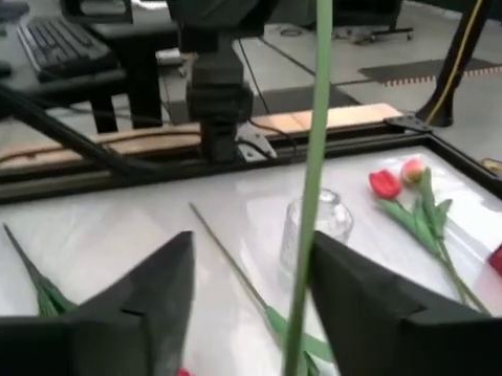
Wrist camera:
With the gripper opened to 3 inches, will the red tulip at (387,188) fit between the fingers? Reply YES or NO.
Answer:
YES
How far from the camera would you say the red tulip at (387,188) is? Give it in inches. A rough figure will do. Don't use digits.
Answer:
Eighteen inches
